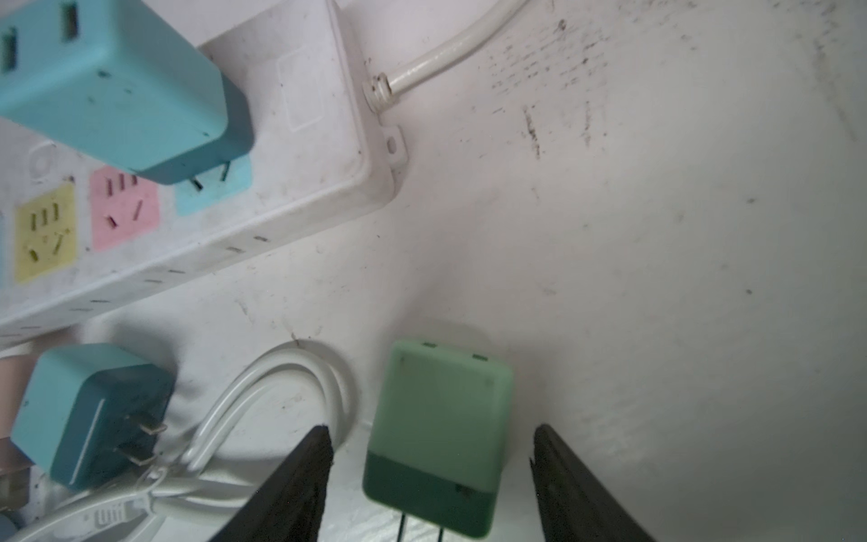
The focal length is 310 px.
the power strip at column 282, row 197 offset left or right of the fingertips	left 5.1 centimetres
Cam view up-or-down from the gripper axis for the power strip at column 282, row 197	up
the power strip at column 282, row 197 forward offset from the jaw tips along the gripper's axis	4.5 centimetres
